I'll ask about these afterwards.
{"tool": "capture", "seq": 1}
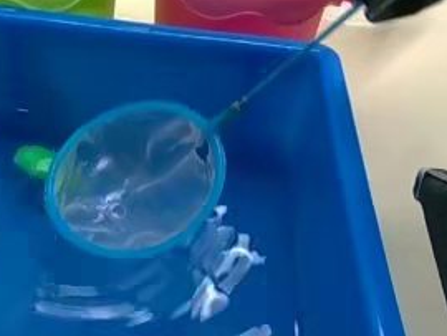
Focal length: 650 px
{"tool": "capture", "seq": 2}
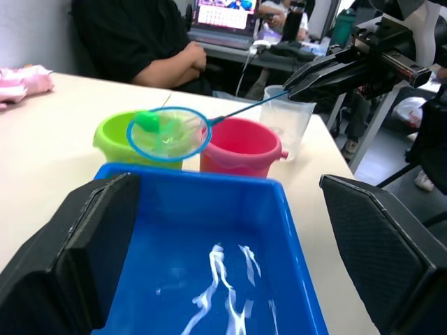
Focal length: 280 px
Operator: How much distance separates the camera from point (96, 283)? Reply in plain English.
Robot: The camera sees point (96, 283) at a depth of 2.4 inches.
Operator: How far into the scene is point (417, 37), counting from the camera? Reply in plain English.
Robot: Point (417, 37) lies at roughly 8.5 inches from the camera.
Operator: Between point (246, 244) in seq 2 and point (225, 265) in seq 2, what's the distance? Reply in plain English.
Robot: As the crow flies, point (246, 244) in seq 2 to point (225, 265) in seq 2 is 1.4 inches.
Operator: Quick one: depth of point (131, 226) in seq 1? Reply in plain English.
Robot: The camera's distance to point (131, 226) in seq 1 comes out to 10.4 inches.
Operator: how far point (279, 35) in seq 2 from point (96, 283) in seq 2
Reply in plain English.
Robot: Point (279, 35) in seq 2 and point (96, 283) in seq 2 are 44.3 inches apart.
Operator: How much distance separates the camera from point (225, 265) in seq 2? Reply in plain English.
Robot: The distance between the lens and point (225, 265) in seq 2 is 10.7 inches.
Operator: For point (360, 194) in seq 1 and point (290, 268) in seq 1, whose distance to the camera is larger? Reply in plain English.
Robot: Of point (360, 194) in seq 1 and point (290, 268) in seq 1, the camera is farther from point (290, 268) in seq 1.
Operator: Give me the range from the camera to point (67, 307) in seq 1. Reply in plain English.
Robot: The camera is separated from point (67, 307) in seq 1 by 9.7 inches.
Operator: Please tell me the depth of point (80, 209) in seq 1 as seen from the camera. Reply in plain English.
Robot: The camera depth at point (80, 209) in seq 1 is 10.4 inches.
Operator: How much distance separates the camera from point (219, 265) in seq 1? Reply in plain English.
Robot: The range from the camera to point (219, 265) in seq 1 is 10.6 inches.
